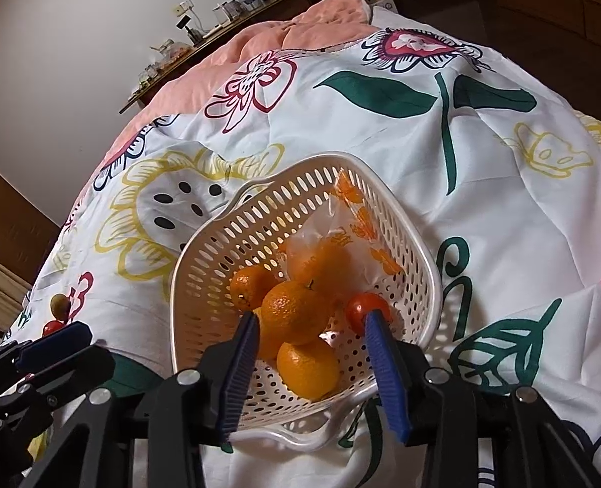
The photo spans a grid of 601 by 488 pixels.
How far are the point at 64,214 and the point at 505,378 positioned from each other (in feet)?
14.559

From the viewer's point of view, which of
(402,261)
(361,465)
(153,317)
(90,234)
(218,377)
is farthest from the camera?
(90,234)

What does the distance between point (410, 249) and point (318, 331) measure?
7.6 centimetres

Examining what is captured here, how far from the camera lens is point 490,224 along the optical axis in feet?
0.542

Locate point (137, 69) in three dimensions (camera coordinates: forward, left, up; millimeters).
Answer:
(2244, 1522, 1600)

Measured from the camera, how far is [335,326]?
20.6cm

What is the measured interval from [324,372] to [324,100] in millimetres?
274

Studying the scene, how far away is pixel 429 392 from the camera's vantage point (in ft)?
0.234

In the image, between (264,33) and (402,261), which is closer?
(402,261)

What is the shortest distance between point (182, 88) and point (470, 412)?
876 millimetres

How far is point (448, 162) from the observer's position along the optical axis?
0.670 ft

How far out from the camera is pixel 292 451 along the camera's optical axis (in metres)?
0.142

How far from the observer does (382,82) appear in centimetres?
29.0

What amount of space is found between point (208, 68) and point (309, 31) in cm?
28.9

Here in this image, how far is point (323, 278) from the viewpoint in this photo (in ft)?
0.639

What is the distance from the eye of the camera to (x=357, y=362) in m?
0.187

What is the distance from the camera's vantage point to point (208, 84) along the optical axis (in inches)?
25.13

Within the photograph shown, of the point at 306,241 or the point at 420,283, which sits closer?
the point at 420,283

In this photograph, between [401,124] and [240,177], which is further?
[240,177]

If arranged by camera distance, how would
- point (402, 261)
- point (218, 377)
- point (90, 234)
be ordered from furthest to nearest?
point (90, 234) > point (402, 261) > point (218, 377)

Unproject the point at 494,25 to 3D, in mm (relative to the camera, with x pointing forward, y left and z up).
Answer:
(1469, -1376, 1570)

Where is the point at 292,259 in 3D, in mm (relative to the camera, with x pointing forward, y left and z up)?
(205, 6, -10)

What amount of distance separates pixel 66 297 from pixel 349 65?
427mm
